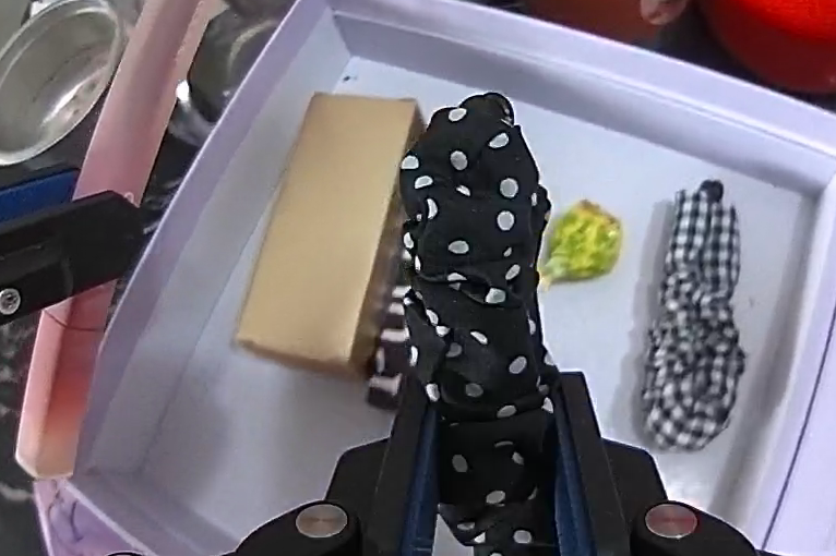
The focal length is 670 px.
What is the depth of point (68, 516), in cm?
22.0
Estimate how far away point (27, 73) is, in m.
0.29
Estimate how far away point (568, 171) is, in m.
0.27
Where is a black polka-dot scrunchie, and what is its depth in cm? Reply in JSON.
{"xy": [476, 204], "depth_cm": 10.4}
